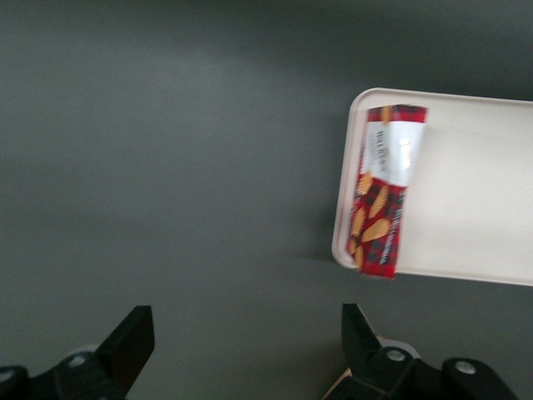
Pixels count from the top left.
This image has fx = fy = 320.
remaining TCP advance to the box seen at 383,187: 23.7 cm
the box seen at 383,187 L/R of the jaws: right
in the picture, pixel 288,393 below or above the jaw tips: below
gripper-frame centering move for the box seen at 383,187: right by 15.3 cm / up by 3.4 cm
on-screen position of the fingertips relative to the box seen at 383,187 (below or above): below
